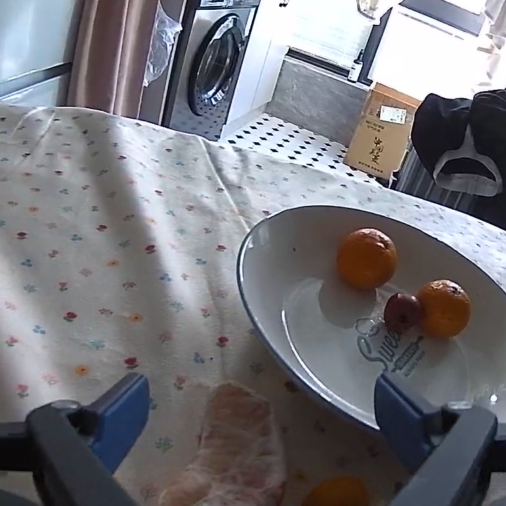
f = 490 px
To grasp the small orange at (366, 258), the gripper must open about 1.7 in.
